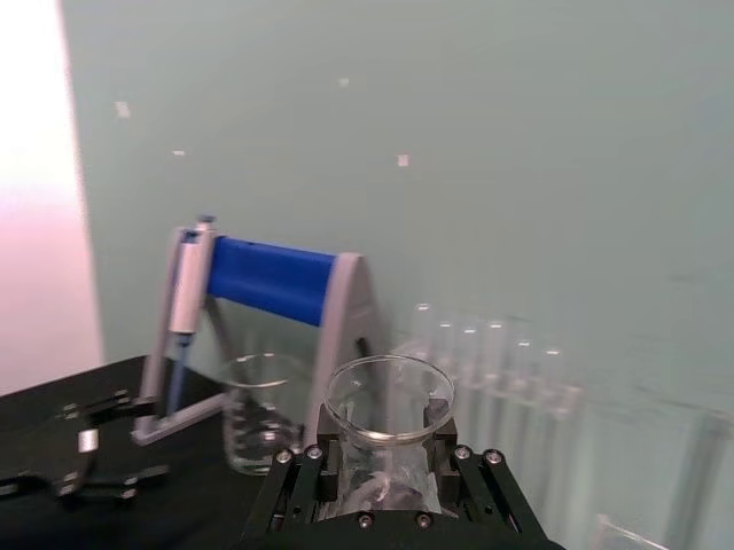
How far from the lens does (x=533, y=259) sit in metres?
0.394

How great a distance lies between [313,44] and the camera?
507mm

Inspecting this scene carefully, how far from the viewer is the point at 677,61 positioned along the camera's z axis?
31.0 centimetres

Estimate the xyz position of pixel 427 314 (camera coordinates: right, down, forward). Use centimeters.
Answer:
(5.6, 3.5, 40.5)

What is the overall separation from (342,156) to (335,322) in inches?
8.07

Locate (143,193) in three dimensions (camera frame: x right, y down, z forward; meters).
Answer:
(-0.393, -0.147, 0.801)

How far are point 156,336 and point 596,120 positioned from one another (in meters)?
0.527

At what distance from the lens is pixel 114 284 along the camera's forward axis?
3.111 ft

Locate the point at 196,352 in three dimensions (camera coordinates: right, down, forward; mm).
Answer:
(-289, 133, 777)

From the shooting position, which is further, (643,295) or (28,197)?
(28,197)

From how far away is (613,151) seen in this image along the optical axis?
1.124 feet

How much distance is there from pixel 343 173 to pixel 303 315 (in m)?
0.175

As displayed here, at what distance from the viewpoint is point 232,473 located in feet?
1.715

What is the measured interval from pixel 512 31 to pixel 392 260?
0.239m

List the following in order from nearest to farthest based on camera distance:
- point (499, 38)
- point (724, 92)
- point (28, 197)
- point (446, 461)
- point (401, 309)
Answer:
point (446, 461) < point (724, 92) < point (499, 38) < point (401, 309) < point (28, 197)

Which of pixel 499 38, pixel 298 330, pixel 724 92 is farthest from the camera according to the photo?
pixel 298 330

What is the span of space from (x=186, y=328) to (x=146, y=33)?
1.679 ft

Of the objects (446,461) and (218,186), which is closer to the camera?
(446,461)

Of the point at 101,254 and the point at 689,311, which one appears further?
the point at 101,254

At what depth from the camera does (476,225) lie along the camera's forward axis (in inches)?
16.61

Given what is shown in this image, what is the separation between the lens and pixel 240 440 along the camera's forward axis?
20.24 inches

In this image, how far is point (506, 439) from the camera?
43.0 cm

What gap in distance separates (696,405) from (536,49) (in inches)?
11.94
